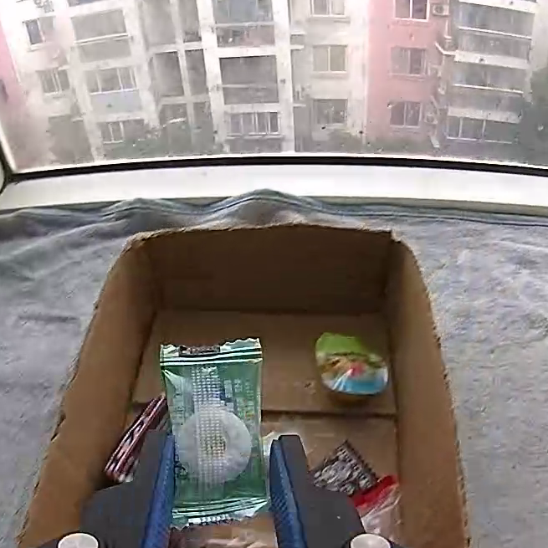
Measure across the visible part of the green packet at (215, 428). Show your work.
True size: about 4.5 cm
Endpoints: (209, 347), (223, 520)
Size in the image = sqrt((223 - 209)^2 + (520 - 347)^2) = 174 px
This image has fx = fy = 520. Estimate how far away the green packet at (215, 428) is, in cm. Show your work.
Distance = focal length * true size / size in the image = 520 * 4.5 / 174 = 13.4 cm
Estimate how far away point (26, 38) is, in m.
0.37
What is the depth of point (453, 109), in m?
0.37
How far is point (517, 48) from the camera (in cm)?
31.9
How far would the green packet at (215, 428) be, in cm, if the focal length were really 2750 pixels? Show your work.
Distance = focal length * true size / size in the image = 2750 * 4.5 / 174 = 71.1 cm
